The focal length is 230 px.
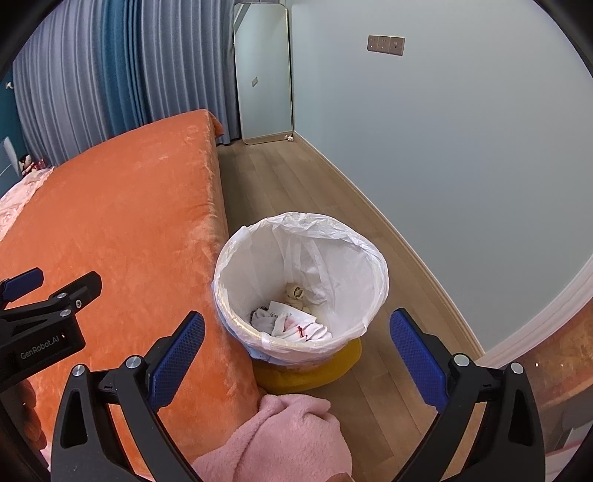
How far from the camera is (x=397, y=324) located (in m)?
0.099

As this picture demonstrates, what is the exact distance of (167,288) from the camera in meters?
0.338

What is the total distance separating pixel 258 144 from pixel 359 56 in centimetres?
125.1

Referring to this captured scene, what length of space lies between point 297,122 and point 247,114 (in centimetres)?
47.0

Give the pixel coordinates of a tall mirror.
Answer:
[265, 74]

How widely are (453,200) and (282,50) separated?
1.910 meters

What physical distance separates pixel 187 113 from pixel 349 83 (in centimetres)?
104.5

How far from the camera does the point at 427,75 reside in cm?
59.6

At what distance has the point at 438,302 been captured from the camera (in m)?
0.860

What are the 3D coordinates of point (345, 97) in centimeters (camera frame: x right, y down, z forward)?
(28.9, -89.6, 114.0)

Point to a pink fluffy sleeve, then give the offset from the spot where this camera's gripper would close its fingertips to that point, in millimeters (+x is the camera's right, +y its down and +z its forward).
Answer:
[289,438], offset (-9, 165, 54)

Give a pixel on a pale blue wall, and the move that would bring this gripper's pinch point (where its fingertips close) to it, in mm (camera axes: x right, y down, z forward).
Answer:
(445, 148), offset (561, -414, 555)

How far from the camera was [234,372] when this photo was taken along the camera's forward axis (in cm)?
25.7

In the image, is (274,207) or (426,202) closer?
(426,202)

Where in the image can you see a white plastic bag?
(300, 260)

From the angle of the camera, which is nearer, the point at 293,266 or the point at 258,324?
the point at 258,324

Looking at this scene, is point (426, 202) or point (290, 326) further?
point (426, 202)

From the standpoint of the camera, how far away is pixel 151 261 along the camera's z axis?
1.235ft

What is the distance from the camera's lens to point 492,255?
605 millimetres

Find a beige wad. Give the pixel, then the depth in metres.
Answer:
(295, 293), 0.504 metres

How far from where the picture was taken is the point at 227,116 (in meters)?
1.751

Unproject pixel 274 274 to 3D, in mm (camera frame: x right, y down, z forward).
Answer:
(-47, 53, 459)
